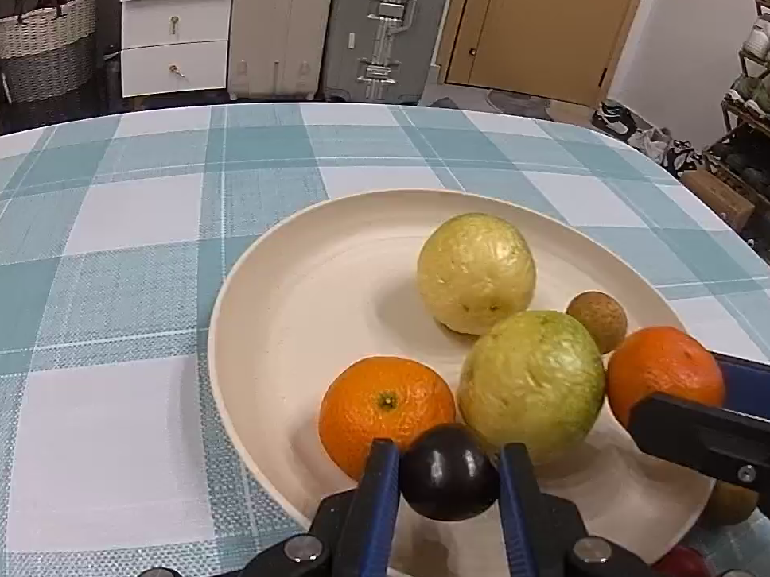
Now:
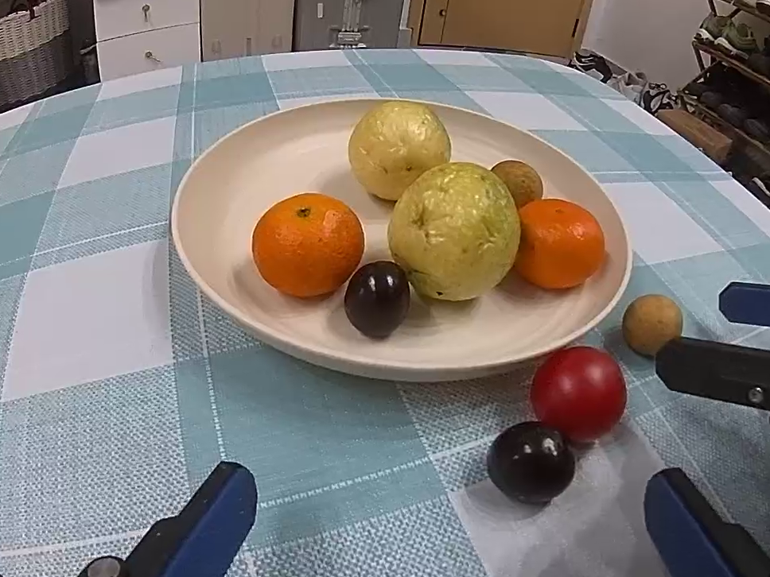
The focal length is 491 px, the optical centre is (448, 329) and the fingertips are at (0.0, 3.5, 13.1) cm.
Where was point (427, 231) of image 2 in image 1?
[514, 400]
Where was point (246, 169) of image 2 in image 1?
[292, 275]
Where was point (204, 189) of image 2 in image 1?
[245, 302]
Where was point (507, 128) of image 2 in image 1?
[584, 240]
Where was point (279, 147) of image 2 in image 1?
[329, 245]
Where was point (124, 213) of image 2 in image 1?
[141, 308]
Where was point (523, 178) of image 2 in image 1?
[610, 318]
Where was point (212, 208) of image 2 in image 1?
[253, 329]
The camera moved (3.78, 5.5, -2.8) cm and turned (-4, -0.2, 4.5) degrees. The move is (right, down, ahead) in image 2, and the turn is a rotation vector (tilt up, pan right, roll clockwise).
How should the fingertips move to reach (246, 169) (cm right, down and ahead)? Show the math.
In image 1: (292, 275)
Lens distortion: too large to triangulate
Depth ≈ 25.5 cm
Right of the camera ≈ -11.6 cm
Down from the camera ≈ -9.2 cm
Offset = (right, down, depth) − fingertips = (-11.6, -9.2, 25.5) − (0.0, 3.5, 13.1) = (-11.6, -12.7, 12.4) cm
Would the fingertips close on that exact spot? no
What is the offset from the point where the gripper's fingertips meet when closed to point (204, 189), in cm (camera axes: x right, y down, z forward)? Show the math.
In image 1: (245, 302)
Lens distortion: too large to triangulate
Depth ≈ 22.1 cm
Right of the camera ≈ -12.4 cm
Down from the camera ≈ -7.1 cm
Offset = (right, down, depth) − fingertips = (-12.4, -7.1, 22.1) − (0.0, 3.5, 13.1) = (-12.4, -10.6, 9.0) cm
Would the fingertips close on that exact spot? no
